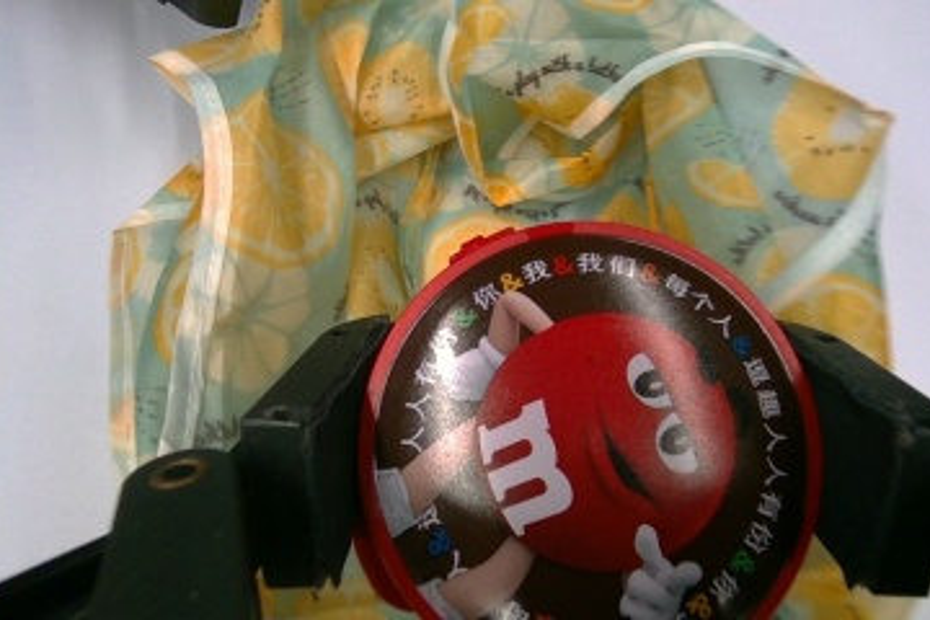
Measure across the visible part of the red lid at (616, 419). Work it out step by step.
True size ≈ 6.2 cm
Opposite edges: (365, 419), (815, 419)
Size in pixels = 815 - 365 = 450 px
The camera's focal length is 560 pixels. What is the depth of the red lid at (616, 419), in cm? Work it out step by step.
Depth = focal length * true size / size in pixels = 560 * 6.2 / 450 = 7.7 cm
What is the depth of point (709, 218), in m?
0.177
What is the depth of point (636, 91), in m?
0.210
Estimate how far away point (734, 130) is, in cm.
19.3
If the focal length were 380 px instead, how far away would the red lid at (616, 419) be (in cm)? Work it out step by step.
Depth = focal length * true size / size in pixels = 380 * 6.2 / 450 = 5.2 cm
